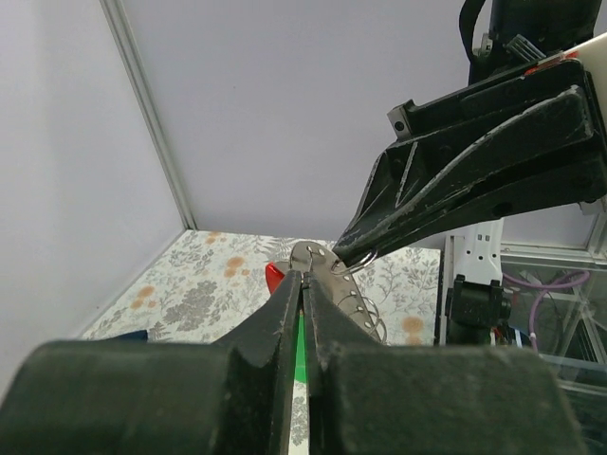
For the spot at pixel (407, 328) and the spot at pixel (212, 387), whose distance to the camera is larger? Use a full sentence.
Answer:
In this photo, of the spot at pixel (407, 328) and the spot at pixel (212, 387), the more distant one is the spot at pixel (407, 328).
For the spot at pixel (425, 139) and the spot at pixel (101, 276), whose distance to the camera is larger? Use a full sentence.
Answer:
In this photo, of the spot at pixel (425, 139) and the spot at pixel (101, 276), the more distant one is the spot at pixel (101, 276).
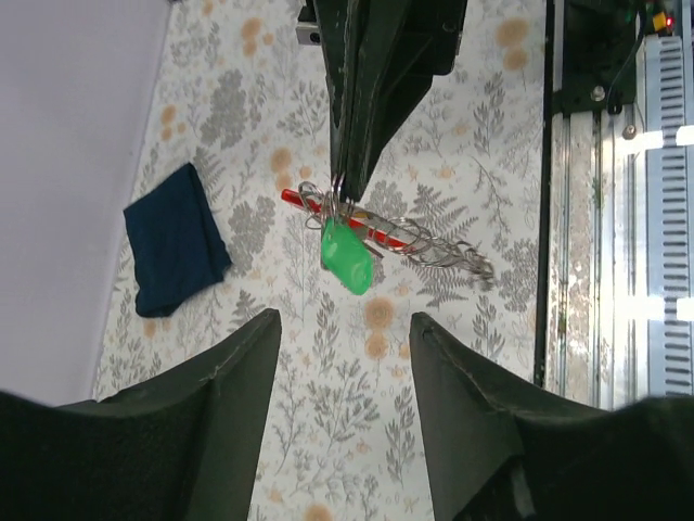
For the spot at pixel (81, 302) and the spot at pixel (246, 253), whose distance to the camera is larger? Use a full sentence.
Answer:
In this photo, of the spot at pixel (81, 302) and the spot at pixel (246, 253), the more distant one is the spot at pixel (81, 302).
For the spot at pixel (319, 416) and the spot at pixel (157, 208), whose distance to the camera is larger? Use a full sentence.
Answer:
In this photo, of the spot at pixel (319, 416) and the spot at pixel (157, 208), the more distant one is the spot at pixel (157, 208).
